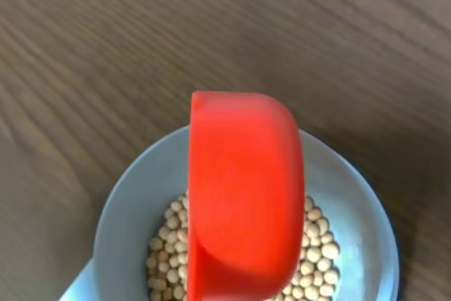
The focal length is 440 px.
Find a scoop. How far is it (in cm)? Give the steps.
Location: (245, 176)
Edge pixels: (190, 225), (301, 227)
Span in the image = √((301 - 190)² + (227 - 225)²) = 111 px
True span ≈ 2.5 cm
Distance from the camera = focal length · true span / span in the image = 440 · 2.5 / 111 = 9.9 cm
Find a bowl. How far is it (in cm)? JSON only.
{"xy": [151, 184], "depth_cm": 21.3}
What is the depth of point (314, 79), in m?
0.28
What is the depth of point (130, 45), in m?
0.32
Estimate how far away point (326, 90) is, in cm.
27.3
